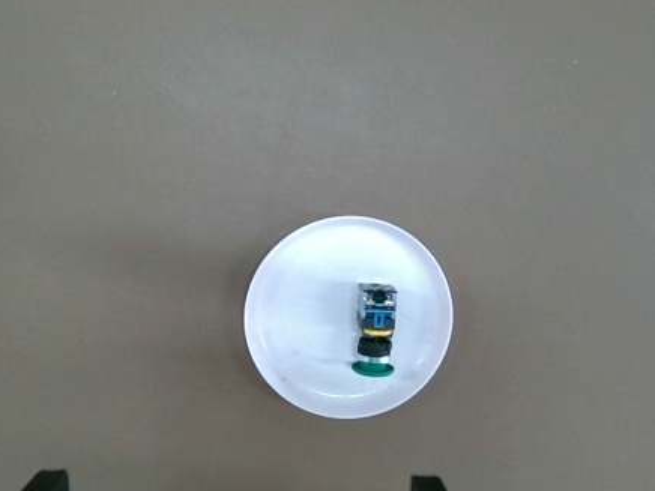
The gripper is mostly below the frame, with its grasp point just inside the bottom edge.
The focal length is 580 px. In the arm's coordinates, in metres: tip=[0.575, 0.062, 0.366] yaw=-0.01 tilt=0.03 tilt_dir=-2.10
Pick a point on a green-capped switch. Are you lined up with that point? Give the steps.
Green-capped switch: at (373, 328)
Where the gripper would land: (273, 285)
Offset right in the picture ≈ 0.085 m
Offset up in the picture ≈ -0.033 m
Picture right, in the arm's axes = (cos(yaw), sin(yaw)) = (cos(-0.01), sin(-0.01)) = (1.000, -0.010)
Picture up, in the arm's axes = (-sin(yaw), cos(yaw)) = (0.010, 1.000)
Move = offset right * picture right + offset up * picture up = 0.085 * (1.000, -0.010) + (-0.033) * (0.010, 1.000) = (0.085, -0.034) m
Goal = tip + move = (0.575, 0.062) + (0.085, -0.034) = (0.660, 0.028) m
Distance to move = sqrt(0.085^2 + (-0.034)^2) = 0.092 m
Lined up (within 0.02 m)? 0.092 >= 0.02, so no
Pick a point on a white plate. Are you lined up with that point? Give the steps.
White plate: at (295, 337)
Where the gripper would land: (273, 285)
Offset right in the picture ≈ 0.018 m
Offset up in the picture ≈ -0.049 m
Picture right, in the arm's axes = (cos(yaw), sin(yaw)) = (cos(-0.01), sin(-0.01)) = (1.000, -0.010)
Picture up, in the arm's axes = (-sin(yaw), cos(yaw)) = (0.010, 1.000)
Move = offset right * picture right + offset up * picture up = 0.018 * (1.000, -0.010) + (-0.049) * (0.010, 1.000) = (0.018, -0.049) m
Goal = tip + move = (0.575, 0.062) + (0.018, -0.049) = (0.593, 0.013) m
Distance to move = sqrt(0.018^2 + (-0.049)^2) = 0.052 m
Lined up (within 0.02 m)? 0.052 >= 0.02, so no
